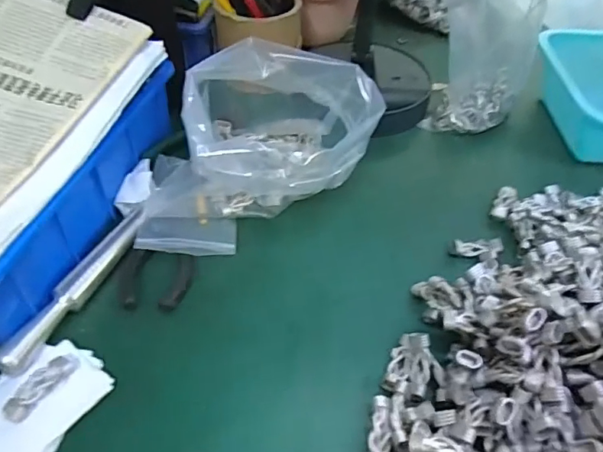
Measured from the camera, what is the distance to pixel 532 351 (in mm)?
322

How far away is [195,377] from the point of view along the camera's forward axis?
35.5cm

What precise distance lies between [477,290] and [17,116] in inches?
14.51

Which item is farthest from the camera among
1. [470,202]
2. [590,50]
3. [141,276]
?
[590,50]

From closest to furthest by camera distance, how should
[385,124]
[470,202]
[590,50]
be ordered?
[470,202], [385,124], [590,50]

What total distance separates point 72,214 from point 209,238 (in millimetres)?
109

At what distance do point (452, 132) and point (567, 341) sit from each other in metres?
0.31

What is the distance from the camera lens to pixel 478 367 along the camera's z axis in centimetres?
33.1

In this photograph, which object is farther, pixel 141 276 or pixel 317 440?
pixel 141 276

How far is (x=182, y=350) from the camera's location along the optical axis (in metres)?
0.37

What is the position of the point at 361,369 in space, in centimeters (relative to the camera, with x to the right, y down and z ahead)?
(4.3, 10.5, 36.3)

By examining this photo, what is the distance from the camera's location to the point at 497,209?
0.47m

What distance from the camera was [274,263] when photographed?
1.399 ft

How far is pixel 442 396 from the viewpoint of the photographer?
13.24 inches

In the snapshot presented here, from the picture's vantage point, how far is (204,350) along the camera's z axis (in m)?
0.37

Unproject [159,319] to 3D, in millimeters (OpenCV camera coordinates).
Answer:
(-109, 72, 381)

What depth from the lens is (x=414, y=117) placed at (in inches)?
22.50

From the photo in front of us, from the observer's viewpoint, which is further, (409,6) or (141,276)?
(409,6)

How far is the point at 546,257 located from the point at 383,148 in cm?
21.7

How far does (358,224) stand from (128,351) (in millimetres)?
232

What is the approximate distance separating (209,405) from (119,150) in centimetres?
22.8

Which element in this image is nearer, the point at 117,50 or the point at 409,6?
the point at 117,50

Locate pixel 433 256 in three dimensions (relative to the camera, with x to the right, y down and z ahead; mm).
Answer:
(118, 27, 443)
